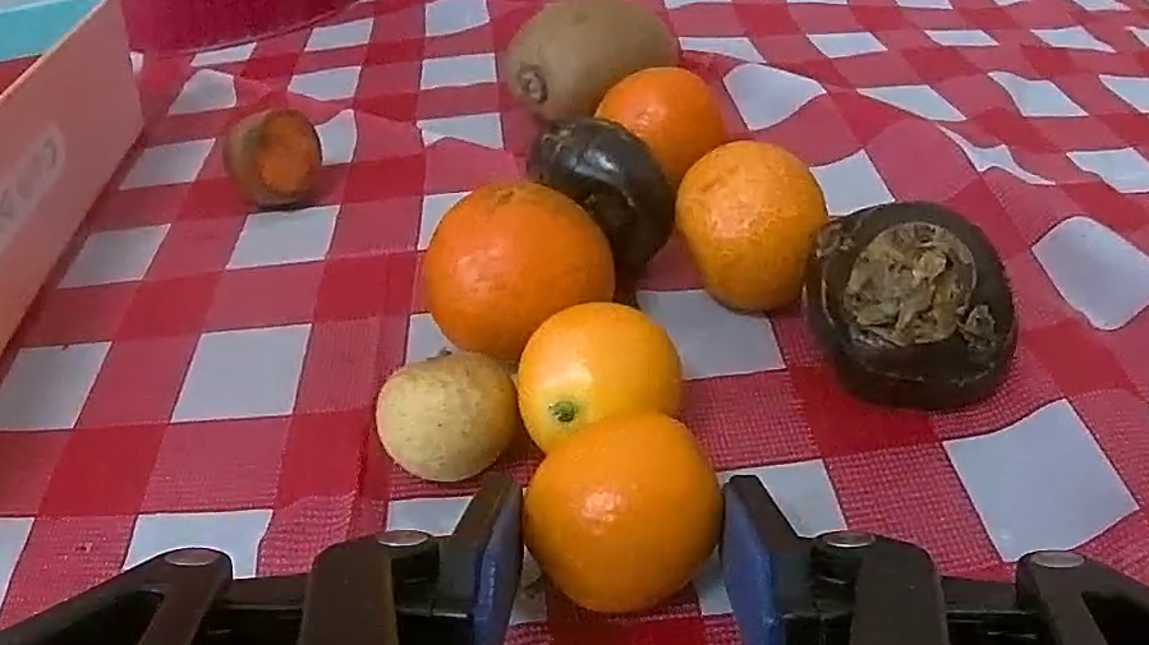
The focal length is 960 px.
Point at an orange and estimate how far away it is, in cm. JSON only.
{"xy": [626, 501], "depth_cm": 13.6}
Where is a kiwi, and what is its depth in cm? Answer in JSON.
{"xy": [577, 45], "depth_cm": 29.7}
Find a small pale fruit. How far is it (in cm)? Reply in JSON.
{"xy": [449, 409], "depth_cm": 17.3}
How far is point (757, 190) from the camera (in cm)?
21.2
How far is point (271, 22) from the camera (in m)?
0.43
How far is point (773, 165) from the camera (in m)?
0.21
